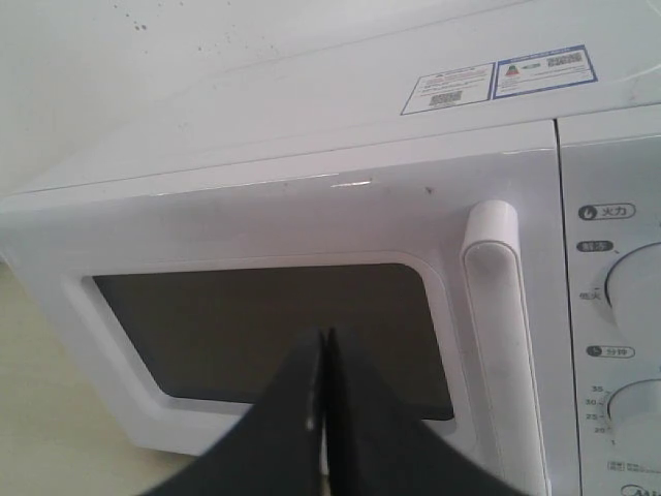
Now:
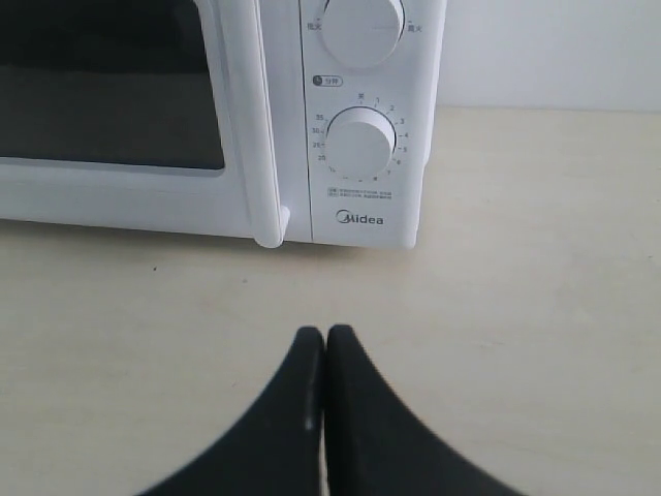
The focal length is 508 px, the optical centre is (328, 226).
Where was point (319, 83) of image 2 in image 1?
[597, 353]
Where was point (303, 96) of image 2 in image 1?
[572, 366]
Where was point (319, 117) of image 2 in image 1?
[597, 388]
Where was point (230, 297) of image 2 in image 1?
out of view
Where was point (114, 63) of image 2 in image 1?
[327, 328]
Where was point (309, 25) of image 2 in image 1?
[582, 295]
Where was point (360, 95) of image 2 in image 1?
[659, 368]
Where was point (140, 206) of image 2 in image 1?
hidden
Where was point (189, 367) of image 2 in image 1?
out of view
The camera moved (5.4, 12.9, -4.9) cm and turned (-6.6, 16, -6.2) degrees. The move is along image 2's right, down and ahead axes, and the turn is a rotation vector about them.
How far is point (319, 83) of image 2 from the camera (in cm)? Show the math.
Same point in image 1: (597, 353)
Lens distortion: small
Corrected for the turn = (597, 353) rotated by (6.6, -16, 6.2) degrees = (421, 301)
Shift in y = 301 - 83 = 218 px
Pixels from centre = 301 - 226 = 75 px
Depth = (focal length × move down - pixels from centre × move ahead) / shift = (508 × 12.9 - 75 × (-4.9)) / 218 = (6553.2 - (-367.5)) / 218 = 6920.7 / 218 = 31.7 cm
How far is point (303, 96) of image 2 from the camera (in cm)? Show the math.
Same point in image 1: (572, 366)
Lens distortion: small
Corrected for the turn = (572, 366) rotated by (6.6, -16, 6.2) degrees = (399, 311)
Shift in y = 311 - 96 = 215 px
Pixels from centre = 311 - 226 = 85 px
Depth = (focal length × move down - pixels from centre × move ahead) / shift = (508 × 12.9 - 85 × (-4.9)) / 215 = (6553.2 - (-416.5)) / 215 = 6969.7 / 215 = 32.4 cm
